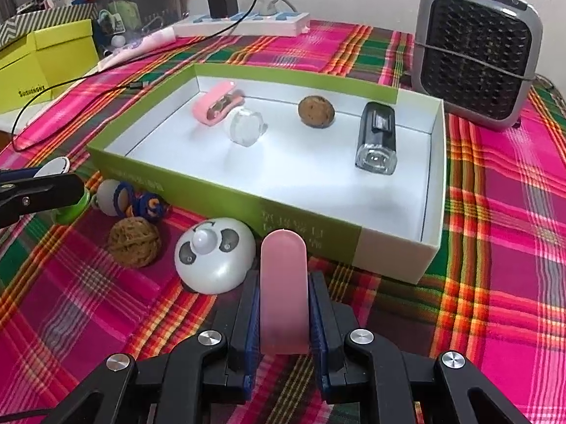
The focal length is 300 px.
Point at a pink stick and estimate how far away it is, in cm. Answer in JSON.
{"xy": [283, 292], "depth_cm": 10.5}
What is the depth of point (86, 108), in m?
0.32
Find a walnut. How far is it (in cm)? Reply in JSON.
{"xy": [135, 241], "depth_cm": 14.9}
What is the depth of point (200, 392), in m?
0.06
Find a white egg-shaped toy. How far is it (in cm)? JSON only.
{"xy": [215, 262], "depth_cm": 14.1}
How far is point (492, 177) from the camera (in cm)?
19.2
